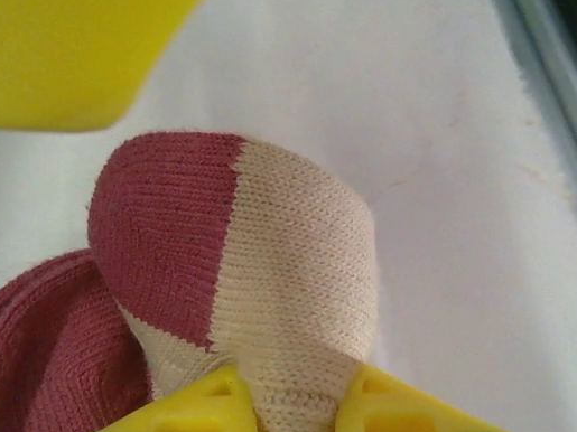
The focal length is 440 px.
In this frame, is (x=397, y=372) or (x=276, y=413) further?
(x=397, y=372)

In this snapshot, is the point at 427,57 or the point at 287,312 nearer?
the point at 287,312

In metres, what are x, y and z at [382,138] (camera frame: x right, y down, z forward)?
(0.037, -0.030, 0.173)

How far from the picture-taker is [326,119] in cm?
17.1

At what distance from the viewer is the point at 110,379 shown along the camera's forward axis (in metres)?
0.100

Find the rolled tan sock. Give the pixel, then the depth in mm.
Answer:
[290, 263], 80 mm

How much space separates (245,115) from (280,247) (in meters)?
0.095

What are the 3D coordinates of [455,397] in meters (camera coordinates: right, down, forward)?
(0.052, 0.056, 0.133)

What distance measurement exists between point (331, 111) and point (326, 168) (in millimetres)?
27

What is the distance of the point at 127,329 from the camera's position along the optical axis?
0.105 meters

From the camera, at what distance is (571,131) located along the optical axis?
7.99 inches

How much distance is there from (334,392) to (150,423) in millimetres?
30

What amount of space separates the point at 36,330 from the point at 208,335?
4.8cm

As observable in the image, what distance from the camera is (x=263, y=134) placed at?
16.1cm

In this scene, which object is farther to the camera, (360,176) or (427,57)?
(427,57)

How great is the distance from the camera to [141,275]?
0.289 ft

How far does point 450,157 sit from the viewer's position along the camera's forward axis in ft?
0.577

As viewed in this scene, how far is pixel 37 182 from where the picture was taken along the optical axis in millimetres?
136
